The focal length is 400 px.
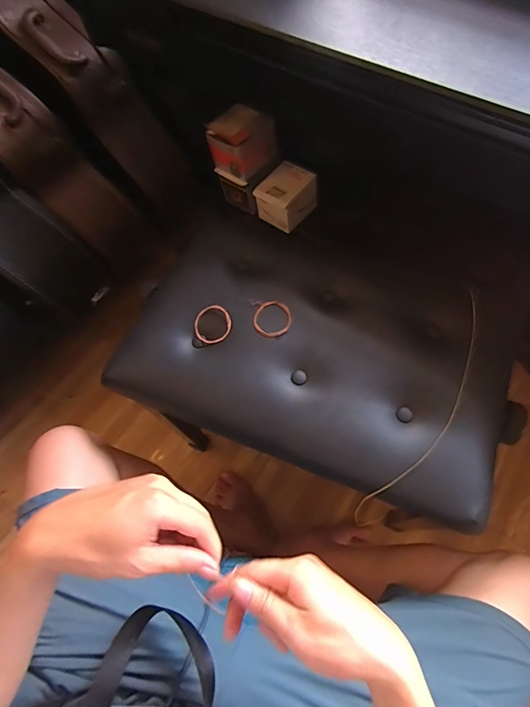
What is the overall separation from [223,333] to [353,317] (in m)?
0.197

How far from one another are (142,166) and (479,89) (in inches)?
40.55

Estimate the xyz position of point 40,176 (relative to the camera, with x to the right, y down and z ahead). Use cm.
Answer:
(-55.3, -44.2, 100.6)

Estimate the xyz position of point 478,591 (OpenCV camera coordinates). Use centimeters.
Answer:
(27.4, 30.2, 50.9)

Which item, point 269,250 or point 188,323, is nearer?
point 188,323

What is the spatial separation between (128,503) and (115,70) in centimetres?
109.0

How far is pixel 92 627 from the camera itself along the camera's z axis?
1.554 ft

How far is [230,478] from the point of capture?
101.6 centimetres

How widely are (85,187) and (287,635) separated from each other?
46.18 inches

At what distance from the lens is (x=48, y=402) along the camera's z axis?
4.024ft

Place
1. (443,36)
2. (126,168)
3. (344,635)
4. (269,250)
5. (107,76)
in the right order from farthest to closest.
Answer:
1. (126,168)
2. (107,76)
3. (269,250)
4. (443,36)
5. (344,635)

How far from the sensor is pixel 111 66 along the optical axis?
0.969 meters

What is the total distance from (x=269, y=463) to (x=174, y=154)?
947 mm

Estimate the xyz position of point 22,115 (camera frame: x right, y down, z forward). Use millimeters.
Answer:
(-543, -539, 909)

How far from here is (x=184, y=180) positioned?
1.261 meters

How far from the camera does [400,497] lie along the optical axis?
0.489 meters

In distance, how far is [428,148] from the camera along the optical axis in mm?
810

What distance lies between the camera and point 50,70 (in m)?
0.962

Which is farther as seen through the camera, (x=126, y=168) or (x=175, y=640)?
(x=126, y=168)

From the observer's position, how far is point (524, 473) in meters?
0.970

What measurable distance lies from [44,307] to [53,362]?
0.189m

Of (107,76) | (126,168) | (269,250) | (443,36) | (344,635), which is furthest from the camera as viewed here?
(126,168)

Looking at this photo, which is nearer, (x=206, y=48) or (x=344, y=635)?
(x=344, y=635)
